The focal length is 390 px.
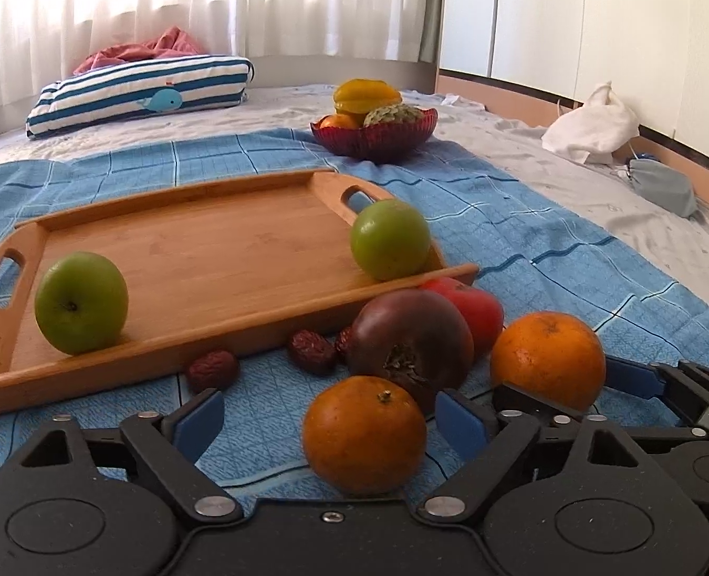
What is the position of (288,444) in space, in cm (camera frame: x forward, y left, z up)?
(17.2, 3.0, -7.4)

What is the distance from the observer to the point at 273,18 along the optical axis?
1.35 metres

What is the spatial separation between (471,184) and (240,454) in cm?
46.2

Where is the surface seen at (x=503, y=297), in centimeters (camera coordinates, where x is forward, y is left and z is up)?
(29.3, -11.8, -0.7)

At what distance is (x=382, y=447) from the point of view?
0.462 ft

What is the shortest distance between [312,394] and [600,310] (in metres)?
0.24

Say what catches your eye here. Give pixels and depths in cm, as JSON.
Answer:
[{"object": "round orange tangerine", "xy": [364, 435], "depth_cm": 14.2}, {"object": "wooden tray", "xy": [207, 240], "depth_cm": 31.9}, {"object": "blue blanket", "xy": [517, 218], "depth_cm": 41.8}, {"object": "striped whale pillow", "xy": [139, 96], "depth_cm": 87.8}]

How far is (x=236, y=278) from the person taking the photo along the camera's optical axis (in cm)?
27.6

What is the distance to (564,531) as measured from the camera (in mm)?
48

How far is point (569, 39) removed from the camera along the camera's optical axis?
90.7 cm

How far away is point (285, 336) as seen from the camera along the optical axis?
223 millimetres

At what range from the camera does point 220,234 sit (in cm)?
32.8

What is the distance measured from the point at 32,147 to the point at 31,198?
1.912 ft

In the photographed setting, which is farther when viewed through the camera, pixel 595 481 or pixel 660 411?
pixel 660 411

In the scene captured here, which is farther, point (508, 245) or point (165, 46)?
point (165, 46)

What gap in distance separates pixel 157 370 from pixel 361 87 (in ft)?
1.86

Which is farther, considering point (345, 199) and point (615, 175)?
point (615, 175)

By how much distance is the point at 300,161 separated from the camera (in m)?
0.54
